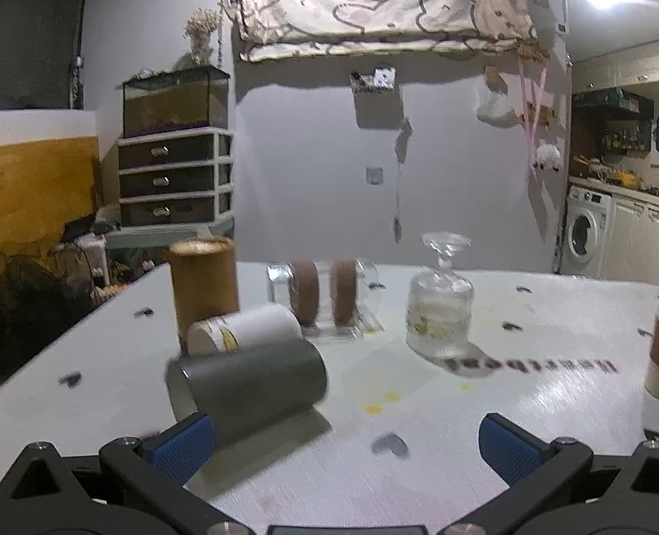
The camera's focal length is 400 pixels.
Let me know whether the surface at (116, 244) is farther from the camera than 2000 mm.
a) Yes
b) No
b
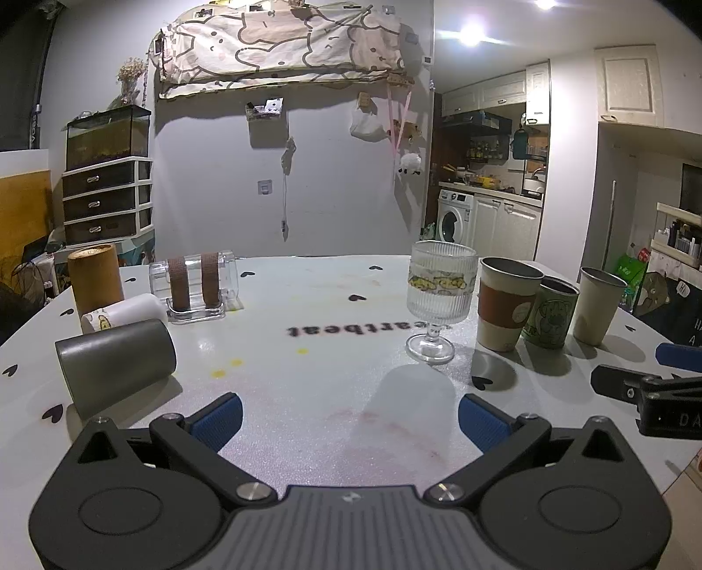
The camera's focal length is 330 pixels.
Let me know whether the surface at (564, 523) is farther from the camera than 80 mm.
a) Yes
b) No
b
